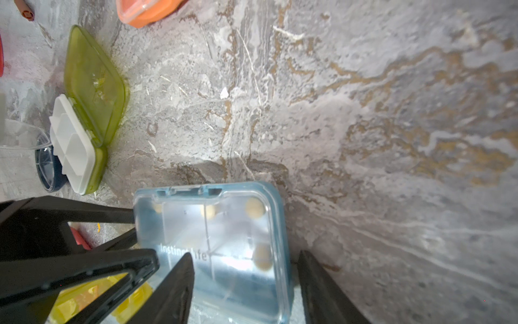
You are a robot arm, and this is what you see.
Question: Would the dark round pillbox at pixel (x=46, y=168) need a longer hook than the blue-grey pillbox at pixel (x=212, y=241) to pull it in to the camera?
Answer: yes

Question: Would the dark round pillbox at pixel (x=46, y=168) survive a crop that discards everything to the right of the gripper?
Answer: yes

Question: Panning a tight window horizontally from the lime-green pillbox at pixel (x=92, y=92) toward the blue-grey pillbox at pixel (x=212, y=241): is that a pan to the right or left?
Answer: right

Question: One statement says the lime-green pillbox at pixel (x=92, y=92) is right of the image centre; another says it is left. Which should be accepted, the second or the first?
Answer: the second

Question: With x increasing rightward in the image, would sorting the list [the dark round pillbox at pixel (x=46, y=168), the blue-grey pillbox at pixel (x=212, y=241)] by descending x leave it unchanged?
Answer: no

